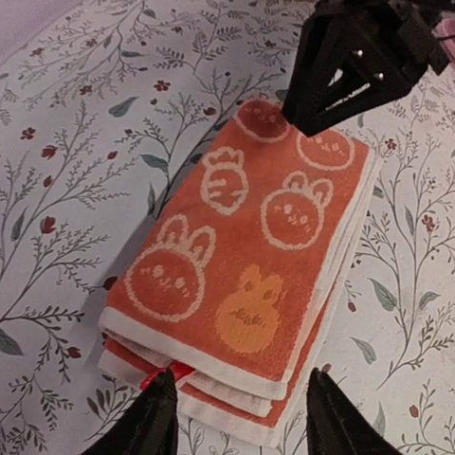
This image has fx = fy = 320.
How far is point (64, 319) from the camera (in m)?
0.20
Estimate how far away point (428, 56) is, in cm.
15.1
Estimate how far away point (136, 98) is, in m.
0.29
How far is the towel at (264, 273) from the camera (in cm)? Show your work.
Actual size ≈ 13.8 cm
Edge pixels: (155, 226), (336, 305)
Size in the image = √((336 - 155)² + (305 - 226)²) = 197 px
Depth = focal length · actual size / size in the image = 320 · 13.8 / 197 = 22.4 cm
